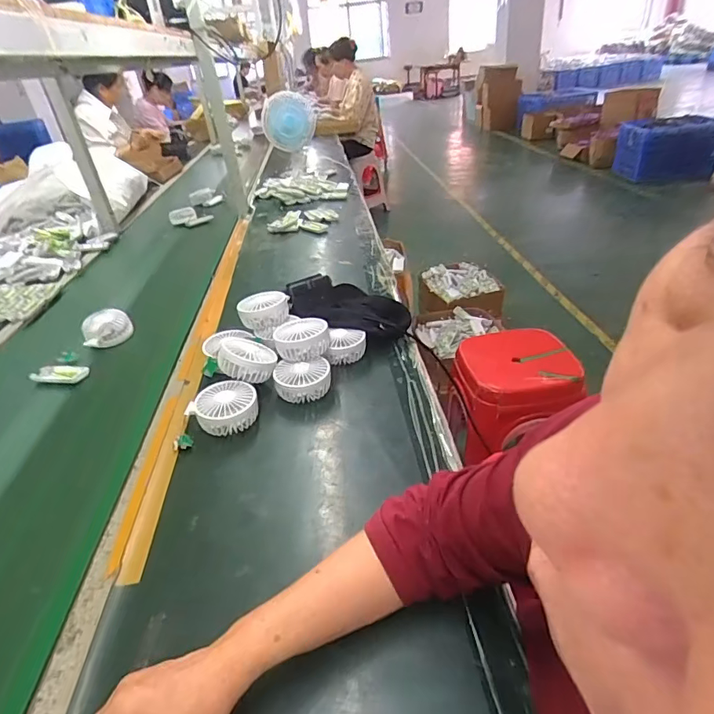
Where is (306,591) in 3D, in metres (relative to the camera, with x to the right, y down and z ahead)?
(-0.043, 0.198, 0.389)

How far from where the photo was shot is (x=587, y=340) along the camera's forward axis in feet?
6.983

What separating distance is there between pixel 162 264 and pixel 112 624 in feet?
4.153

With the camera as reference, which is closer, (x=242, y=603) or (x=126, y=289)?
(x=242, y=603)

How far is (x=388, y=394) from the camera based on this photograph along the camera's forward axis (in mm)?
717

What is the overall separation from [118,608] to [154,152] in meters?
2.479

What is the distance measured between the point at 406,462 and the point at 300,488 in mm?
140

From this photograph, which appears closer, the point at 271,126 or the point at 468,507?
the point at 468,507

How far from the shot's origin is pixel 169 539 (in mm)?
518

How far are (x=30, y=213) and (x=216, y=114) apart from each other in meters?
0.774

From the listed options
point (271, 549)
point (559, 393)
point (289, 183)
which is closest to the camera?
point (271, 549)

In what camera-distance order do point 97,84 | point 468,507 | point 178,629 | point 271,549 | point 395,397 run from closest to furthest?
point 468,507, point 178,629, point 271,549, point 395,397, point 97,84

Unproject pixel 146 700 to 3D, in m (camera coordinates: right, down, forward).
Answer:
(-0.145, 0.236, 0.317)

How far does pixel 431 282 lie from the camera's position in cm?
192.8

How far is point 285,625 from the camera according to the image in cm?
36.8

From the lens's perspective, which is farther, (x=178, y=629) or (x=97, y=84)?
(x=97, y=84)

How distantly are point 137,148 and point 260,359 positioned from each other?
2222 mm

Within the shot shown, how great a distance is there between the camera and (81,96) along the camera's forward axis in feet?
7.264

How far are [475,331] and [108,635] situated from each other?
145.4 centimetres

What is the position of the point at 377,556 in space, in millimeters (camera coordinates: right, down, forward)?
(18, 178, 411)

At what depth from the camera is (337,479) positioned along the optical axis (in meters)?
0.583

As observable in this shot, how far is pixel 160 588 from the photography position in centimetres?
47.2

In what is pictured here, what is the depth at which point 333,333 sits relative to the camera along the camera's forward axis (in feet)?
2.566
